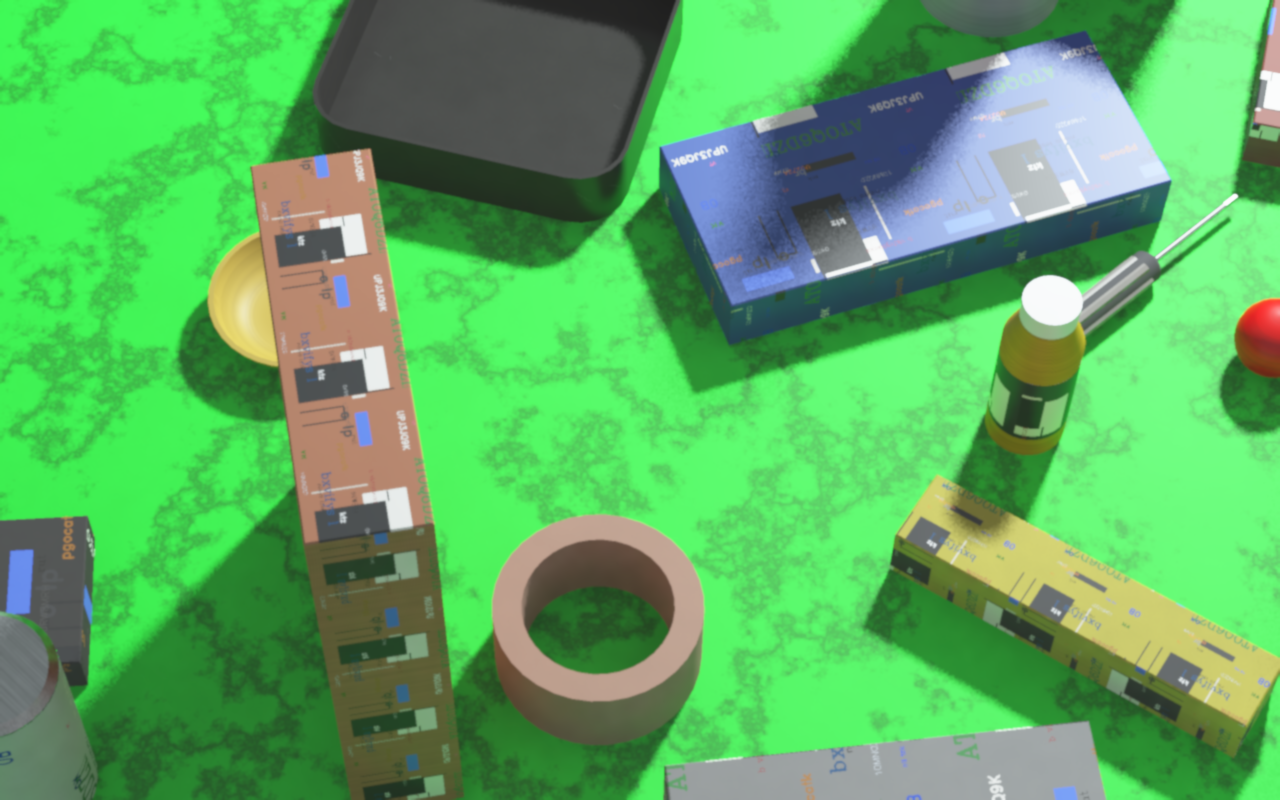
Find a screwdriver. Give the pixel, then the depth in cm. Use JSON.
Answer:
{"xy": [1131, 279], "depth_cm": 152.1}

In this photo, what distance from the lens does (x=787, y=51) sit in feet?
5.358

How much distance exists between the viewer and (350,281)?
3.986ft

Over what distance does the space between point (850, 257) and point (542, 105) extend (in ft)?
0.717

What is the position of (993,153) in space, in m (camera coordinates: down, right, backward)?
(-0.137, 0.196, -1.545)

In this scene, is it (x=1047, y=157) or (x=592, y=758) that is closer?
(x=592, y=758)

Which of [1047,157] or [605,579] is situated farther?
[1047,157]

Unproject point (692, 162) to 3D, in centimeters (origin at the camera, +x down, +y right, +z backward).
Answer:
(-13.1, 2.9, -154.0)

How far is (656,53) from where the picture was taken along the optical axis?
1628 mm

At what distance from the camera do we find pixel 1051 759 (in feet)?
4.307

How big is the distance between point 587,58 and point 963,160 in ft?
0.773

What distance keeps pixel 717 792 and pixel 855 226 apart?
360mm

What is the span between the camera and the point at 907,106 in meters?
1.562

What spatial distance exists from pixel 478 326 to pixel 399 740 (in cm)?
29.8

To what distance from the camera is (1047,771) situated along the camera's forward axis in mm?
1309

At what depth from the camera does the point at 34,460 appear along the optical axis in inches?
58.09

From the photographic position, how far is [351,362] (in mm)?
1192

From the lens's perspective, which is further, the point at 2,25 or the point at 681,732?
the point at 2,25
